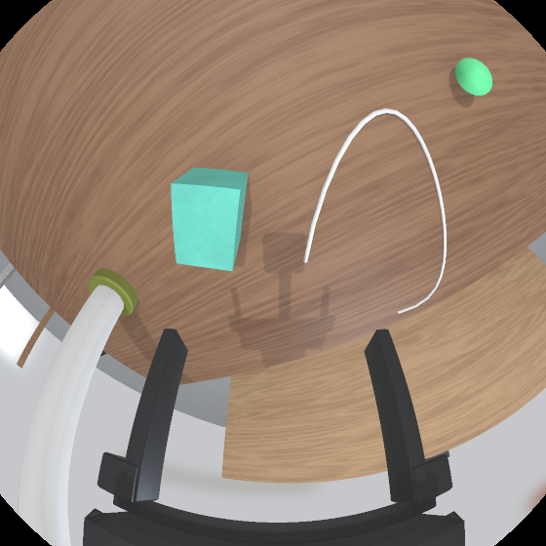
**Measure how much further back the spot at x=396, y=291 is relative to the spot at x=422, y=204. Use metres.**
0.087 m.

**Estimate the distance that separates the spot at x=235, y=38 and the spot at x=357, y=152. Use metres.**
0.159 m.

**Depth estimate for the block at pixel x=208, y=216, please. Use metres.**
0.163 m.

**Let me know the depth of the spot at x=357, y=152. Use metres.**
0.178 m.

